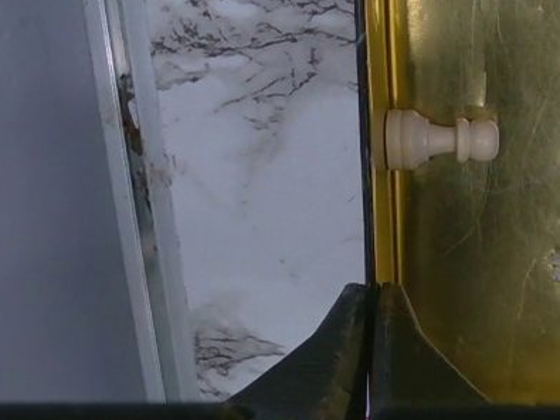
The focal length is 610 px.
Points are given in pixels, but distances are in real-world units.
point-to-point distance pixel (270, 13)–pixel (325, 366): 153 mm
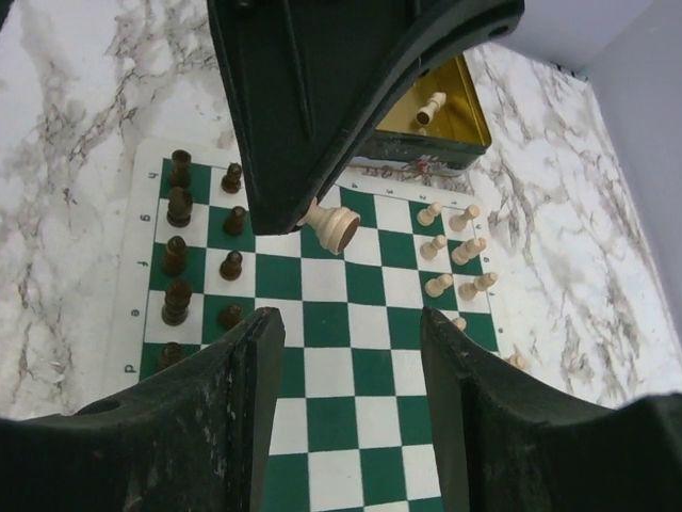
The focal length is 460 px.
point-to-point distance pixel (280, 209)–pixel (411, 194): 314 mm
